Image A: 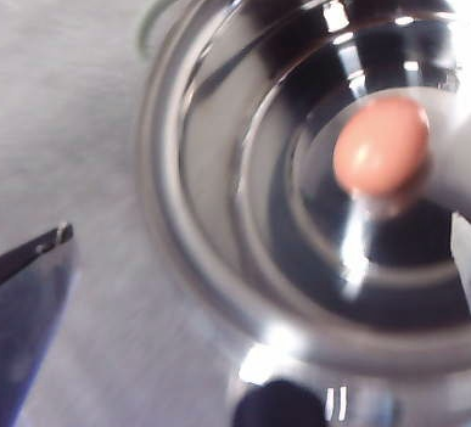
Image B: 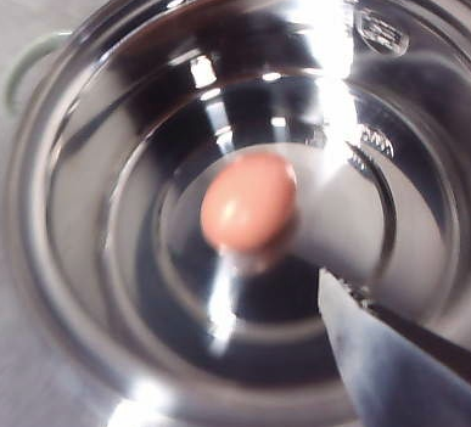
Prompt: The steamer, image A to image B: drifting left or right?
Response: Left

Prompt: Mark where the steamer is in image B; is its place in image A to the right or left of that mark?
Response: Right

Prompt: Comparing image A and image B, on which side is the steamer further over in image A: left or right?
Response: Right

